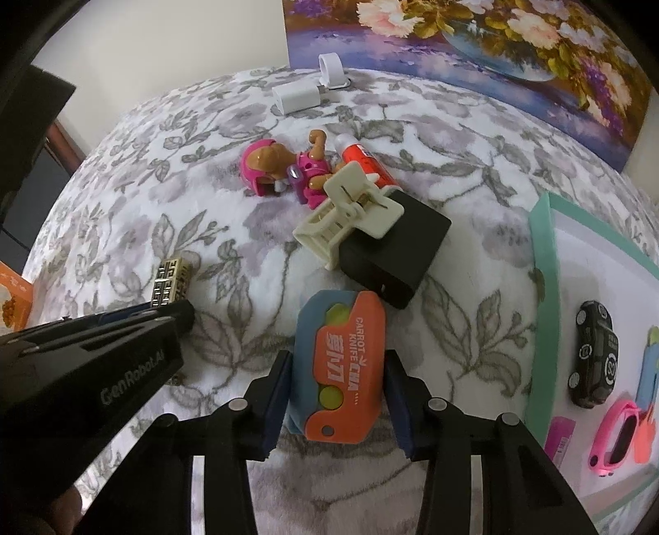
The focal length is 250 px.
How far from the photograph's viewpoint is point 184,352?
13.4cm

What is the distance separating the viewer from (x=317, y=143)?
151 mm

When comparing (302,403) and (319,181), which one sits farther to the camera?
(319,181)

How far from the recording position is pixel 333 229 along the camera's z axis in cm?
11.6

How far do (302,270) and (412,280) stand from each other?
66 millimetres

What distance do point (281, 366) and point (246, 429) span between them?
0.04 metres

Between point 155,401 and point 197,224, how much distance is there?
13.2 cm

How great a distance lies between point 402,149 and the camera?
7.07 inches

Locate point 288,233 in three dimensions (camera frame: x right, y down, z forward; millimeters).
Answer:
(-29, -36, 158)

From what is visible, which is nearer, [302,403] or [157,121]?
[302,403]

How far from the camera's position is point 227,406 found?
72 millimetres

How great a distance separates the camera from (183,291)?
14.6cm

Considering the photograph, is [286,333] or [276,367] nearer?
[276,367]

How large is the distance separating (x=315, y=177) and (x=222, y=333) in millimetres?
110

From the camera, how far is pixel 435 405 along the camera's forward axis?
0.07 m

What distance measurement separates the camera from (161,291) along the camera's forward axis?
5.28 inches

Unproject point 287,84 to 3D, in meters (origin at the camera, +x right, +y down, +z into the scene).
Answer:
(-0.051, -0.222, 0.204)

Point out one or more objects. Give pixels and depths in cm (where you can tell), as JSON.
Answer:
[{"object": "orange-and-blue carrot knife", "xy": [342, 366], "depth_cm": 10.2}, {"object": "black box", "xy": [396, 255], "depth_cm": 11.3}, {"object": "green-edged white tray", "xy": [542, 288], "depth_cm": 11.8}, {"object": "flower painting", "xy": [474, 45]}]
